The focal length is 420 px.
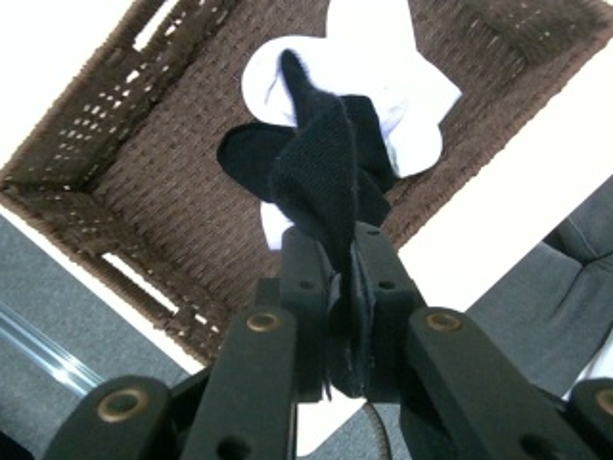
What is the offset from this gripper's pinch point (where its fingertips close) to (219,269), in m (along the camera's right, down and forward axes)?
(-0.097, 0.034, 0.321)

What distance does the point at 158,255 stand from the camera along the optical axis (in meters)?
0.420

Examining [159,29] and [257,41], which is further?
[257,41]

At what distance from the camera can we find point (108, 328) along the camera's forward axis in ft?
3.853

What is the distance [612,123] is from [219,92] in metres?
0.379

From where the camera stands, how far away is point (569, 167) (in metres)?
0.414

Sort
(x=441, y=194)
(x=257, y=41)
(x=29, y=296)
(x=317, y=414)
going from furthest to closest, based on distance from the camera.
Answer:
(x=29, y=296)
(x=317, y=414)
(x=257, y=41)
(x=441, y=194)

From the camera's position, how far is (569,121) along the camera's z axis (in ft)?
1.331

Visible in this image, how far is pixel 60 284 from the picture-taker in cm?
115.2

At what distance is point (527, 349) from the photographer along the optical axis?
519 mm

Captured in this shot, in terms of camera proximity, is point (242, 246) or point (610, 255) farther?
point (610, 255)

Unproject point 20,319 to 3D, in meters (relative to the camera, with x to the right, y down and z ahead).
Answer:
(-0.833, 0.259, 1.170)

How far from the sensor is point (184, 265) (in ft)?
1.428

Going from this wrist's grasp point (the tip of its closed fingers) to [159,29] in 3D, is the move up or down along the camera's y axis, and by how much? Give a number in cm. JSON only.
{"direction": "up", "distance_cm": 17.0}

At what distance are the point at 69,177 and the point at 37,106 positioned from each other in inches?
3.45

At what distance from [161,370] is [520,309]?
3.322 ft

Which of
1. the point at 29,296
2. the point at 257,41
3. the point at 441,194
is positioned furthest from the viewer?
the point at 29,296

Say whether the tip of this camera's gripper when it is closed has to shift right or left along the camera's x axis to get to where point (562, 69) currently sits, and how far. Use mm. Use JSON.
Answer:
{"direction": "right", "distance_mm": 169}

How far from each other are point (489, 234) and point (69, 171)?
1.363ft

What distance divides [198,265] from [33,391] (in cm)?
114.9

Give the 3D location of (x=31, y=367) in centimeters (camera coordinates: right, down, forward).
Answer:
(-81.9, 40.8, 119.9)

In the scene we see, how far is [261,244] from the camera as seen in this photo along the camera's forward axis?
1.407 ft

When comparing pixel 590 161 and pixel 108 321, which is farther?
pixel 108 321

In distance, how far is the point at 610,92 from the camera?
1.312 feet

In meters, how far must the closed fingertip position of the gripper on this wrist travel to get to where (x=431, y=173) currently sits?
0.297

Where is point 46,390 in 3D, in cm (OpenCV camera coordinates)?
(-78.2, 48.2, 121.5)

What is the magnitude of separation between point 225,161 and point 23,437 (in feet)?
4.511
